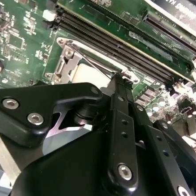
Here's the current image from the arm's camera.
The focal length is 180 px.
How far from the camera would you say the cpu cover at column 67, row 63 is? Answer in a sentence.
It's about 7.8in away.

How far is pixel column 84, row 15 from where the picture was taken? Tell me briefly.
Looks like 5.3in.

What's the straight distance from the cpu cover at column 67, row 63 over to pixel column 18, row 161? Answer in a sentence.
The distance is about 5.7in.

